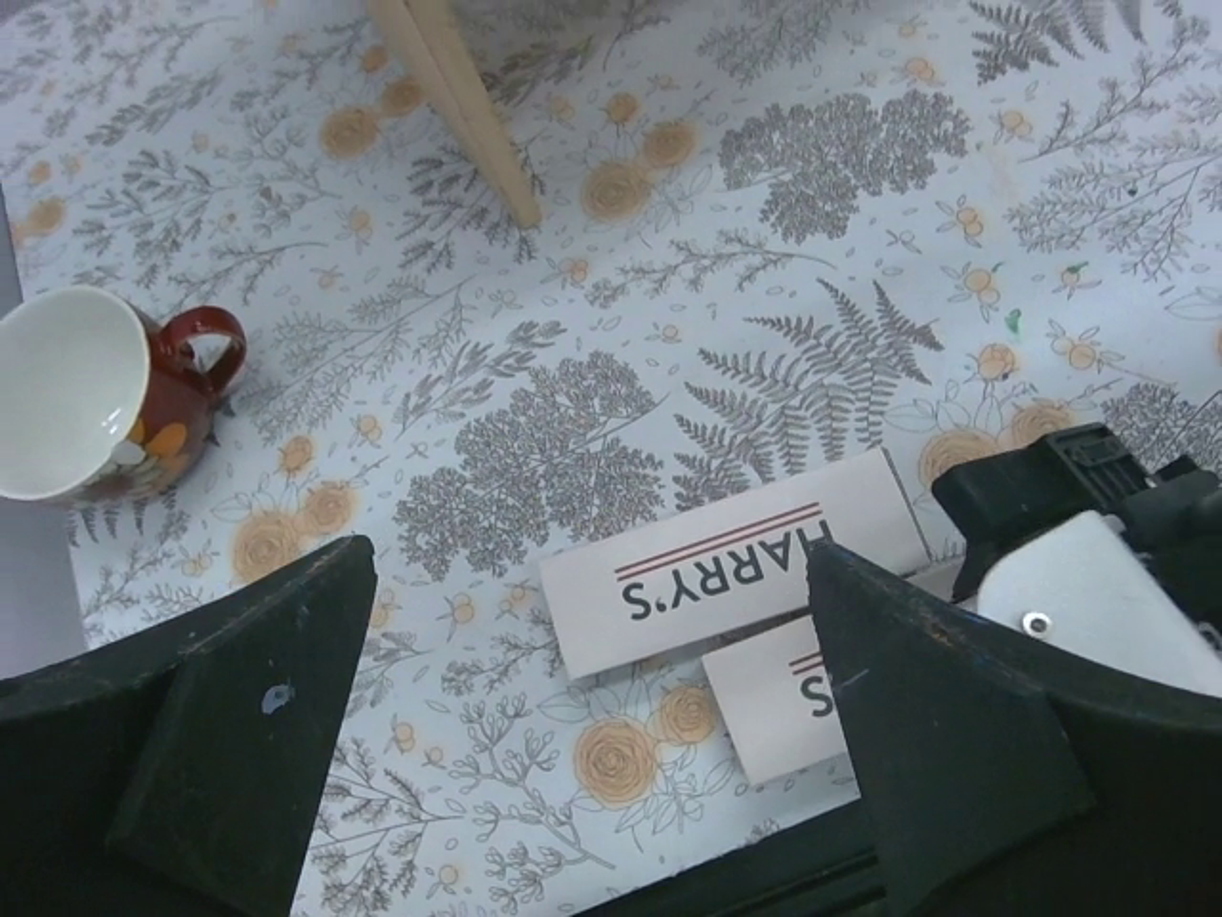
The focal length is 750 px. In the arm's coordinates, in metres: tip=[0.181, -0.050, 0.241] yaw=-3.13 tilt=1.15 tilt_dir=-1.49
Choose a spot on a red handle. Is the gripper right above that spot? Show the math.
Red handle: pixel (205, 319)
Going straight down, the gripper lands at: (662, 620)
Offset right in the image ~ -0.221 m
Offset up in the image ~ 0.147 m
Image right, in the arm's axes = (cos(yaw), sin(yaw)) = (cos(-3.13), sin(-3.13)) = (-1.000, -0.012)
Image up, in the arm's axes = (-sin(yaw), cos(yaw)) = (0.012, -1.000)
Move = offset right * image right + offset up * image up = -0.221 * (-1.000, -0.012) + 0.147 * (0.012, -1.000) = (0.223, -0.144) m
Target = tip + move = (0.181, -0.050) + (0.223, -0.144) = (0.404, -0.194) m
Distance to move = sqrt(0.223**2 + (-0.144)**2) = 0.265 m
Lined up (within 0.02 m)? 0.265 >= 0.02, so no
